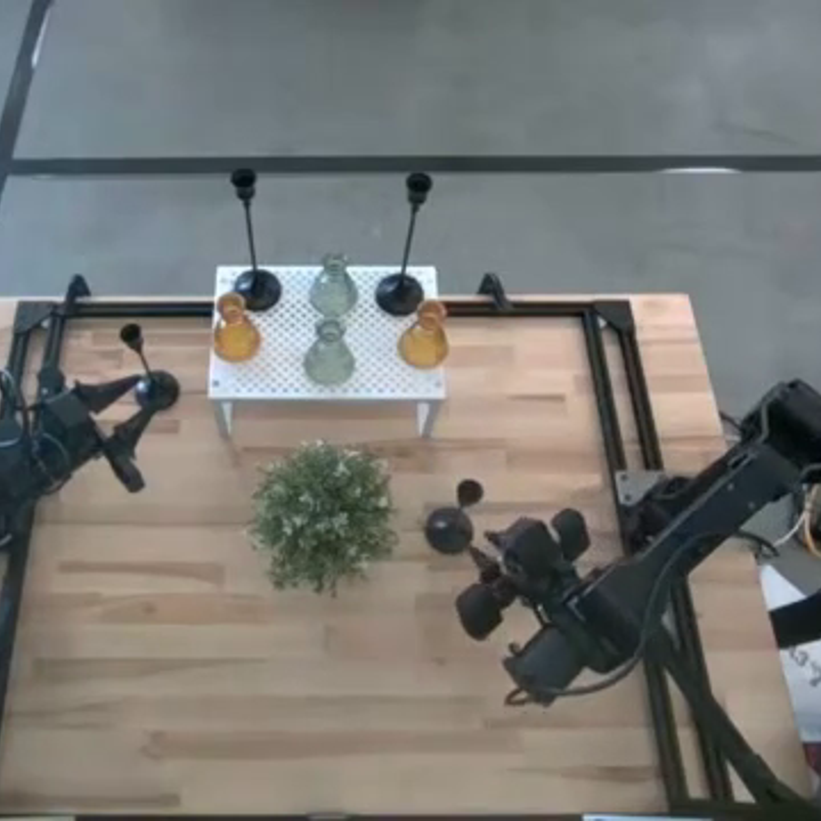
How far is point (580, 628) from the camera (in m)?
0.718
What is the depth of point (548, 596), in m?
0.779
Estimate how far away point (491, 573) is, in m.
0.842
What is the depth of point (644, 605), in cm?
66.8
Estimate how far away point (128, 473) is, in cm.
82.4
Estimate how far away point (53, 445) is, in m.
0.833
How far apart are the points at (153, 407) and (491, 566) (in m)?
0.441
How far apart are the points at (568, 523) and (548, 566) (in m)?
0.077
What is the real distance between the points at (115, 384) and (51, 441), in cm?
10.4
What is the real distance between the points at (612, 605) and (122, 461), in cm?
53.2
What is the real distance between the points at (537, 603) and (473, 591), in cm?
6.9
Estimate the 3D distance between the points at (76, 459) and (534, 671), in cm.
54.6
